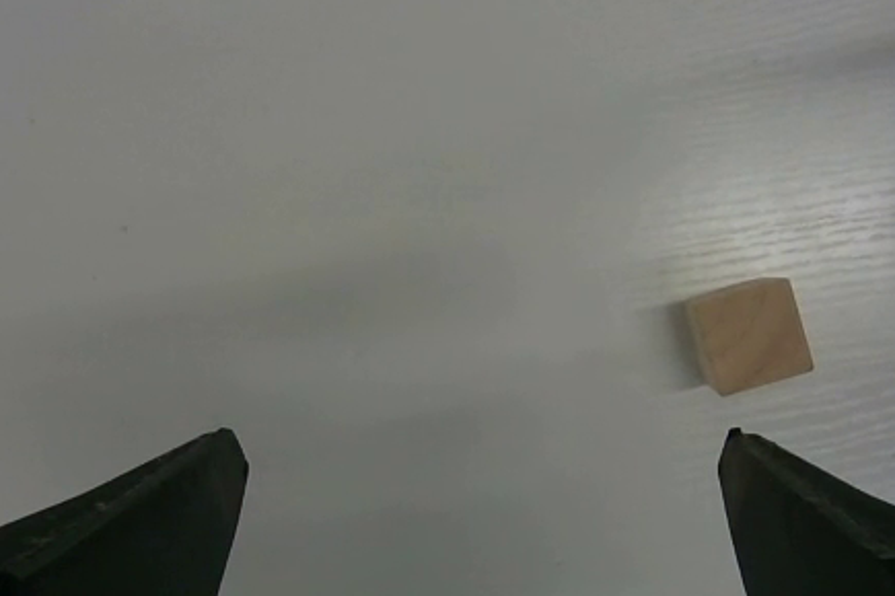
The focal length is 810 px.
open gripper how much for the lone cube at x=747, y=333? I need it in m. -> 0.032 metres
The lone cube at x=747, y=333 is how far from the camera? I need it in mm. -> 243 millimetres
